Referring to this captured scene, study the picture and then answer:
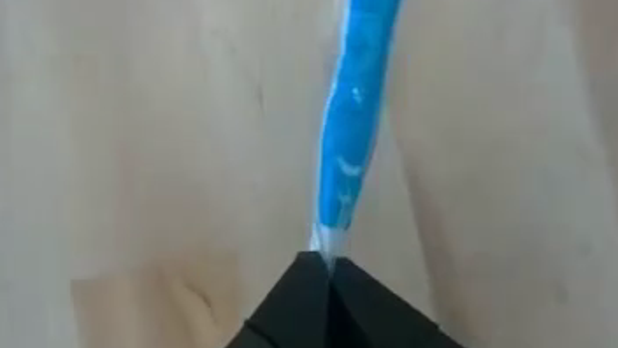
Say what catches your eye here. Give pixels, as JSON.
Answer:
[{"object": "toothbrush", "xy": [364, 88]}]

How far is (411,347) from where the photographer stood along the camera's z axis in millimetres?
70

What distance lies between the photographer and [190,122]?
0.521ft

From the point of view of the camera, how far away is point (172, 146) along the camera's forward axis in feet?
0.517

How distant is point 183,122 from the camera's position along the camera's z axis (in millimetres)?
159

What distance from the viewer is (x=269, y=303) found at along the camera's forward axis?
82mm

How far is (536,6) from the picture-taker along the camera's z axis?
0.168 metres
